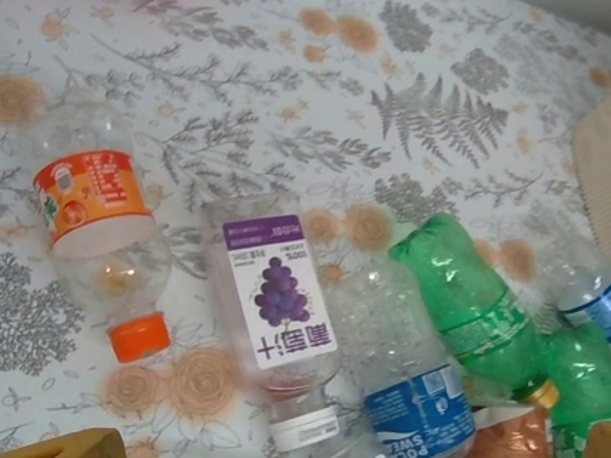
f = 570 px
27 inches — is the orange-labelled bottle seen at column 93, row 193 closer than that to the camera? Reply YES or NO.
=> YES
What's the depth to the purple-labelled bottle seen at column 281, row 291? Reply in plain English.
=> The photo places the purple-labelled bottle seen at column 281, row 291 at a depth of 13.8 inches.
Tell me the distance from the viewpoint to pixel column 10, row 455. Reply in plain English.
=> From where the picture was taken, pixel column 10, row 455 is about 3.3 inches away.
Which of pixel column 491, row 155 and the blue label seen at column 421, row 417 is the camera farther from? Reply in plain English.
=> Measured from the camera, the farther of pixel column 491, row 155 and the blue label seen at column 421, row 417 is pixel column 491, row 155.
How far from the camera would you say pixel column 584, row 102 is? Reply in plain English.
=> As far as I can tell, pixel column 584, row 102 is 24.1 inches from the camera.
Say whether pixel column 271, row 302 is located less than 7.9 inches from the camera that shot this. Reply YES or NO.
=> NO
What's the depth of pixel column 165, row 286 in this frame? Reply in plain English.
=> From where the picture was taken, pixel column 165, row 286 is about 13.2 inches away.
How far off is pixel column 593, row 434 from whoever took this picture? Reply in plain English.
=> The range from the camera to pixel column 593, row 434 is 3.4 inches.
